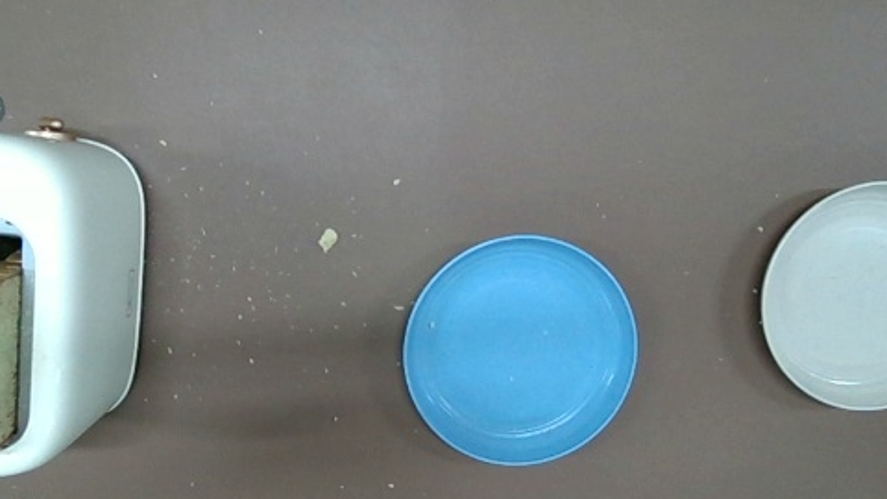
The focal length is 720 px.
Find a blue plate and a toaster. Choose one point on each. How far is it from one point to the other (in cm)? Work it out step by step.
Blue plate: pixel (522, 344), depth ≈ 61.8 cm
Toaster: pixel (45, 193), depth ≈ 44.0 cm
Gap in the image plane ≈ 35.0 cm
Depth gap = 61.8 − 44.0 = 17.8 cm
Total distance = √(gap in the image plane² + depth gap²) = √(35.0² + 17.8²) = 39.3 cm
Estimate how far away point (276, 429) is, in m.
0.63
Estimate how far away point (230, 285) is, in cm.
60.9
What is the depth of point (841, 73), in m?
0.60
